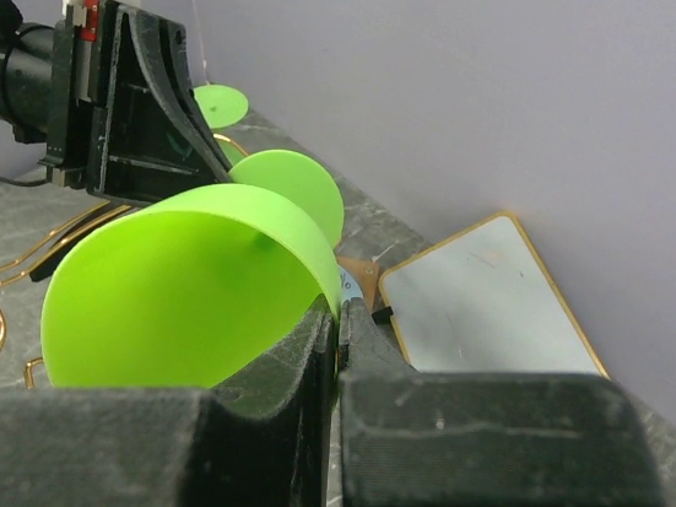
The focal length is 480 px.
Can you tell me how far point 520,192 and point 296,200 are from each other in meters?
0.421

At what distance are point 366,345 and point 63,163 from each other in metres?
0.222

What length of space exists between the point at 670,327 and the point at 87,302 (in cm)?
63.3

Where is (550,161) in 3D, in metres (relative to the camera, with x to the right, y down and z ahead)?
(0.249, -0.108, 0.553)

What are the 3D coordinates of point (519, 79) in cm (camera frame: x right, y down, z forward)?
(20.2, -19.4, 52.2)

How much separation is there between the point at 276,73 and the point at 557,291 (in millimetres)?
569

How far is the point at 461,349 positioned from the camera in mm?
604

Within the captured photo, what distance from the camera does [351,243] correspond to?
30.33 inches

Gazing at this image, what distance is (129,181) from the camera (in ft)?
0.895

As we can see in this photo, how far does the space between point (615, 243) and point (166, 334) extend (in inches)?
21.39

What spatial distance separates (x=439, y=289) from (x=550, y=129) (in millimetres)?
245

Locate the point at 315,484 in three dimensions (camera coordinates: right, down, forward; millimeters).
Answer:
(-3, 30, 62)

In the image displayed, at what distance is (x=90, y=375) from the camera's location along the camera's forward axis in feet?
0.475

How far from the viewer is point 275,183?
0.913ft

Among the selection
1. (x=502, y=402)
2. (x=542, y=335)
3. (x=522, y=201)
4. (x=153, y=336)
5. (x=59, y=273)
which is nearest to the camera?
(x=502, y=402)

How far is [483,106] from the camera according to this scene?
57.5cm

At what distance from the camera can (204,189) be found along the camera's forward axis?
154 mm

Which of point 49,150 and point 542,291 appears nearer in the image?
point 49,150

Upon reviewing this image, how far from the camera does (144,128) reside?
0.265 meters

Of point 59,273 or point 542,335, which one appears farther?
point 542,335

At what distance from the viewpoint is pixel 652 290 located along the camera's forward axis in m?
0.549

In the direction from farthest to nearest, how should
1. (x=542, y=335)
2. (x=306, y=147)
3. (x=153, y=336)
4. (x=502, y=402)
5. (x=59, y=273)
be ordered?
(x=306, y=147), (x=542, y=335), (x=153, y=336), (x=59, y=273), (x=502, y=402)

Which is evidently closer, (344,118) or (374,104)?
(374,104)
